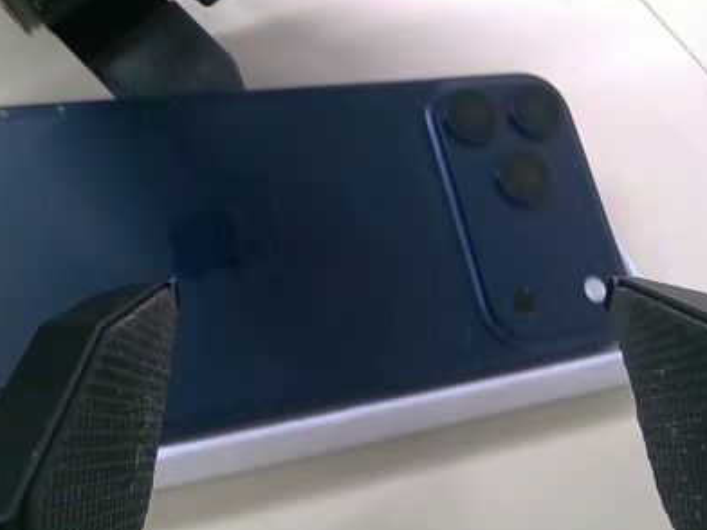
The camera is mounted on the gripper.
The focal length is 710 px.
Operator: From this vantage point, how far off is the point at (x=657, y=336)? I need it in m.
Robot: 0.090 m.
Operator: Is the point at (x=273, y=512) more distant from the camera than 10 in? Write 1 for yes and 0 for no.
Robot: 0
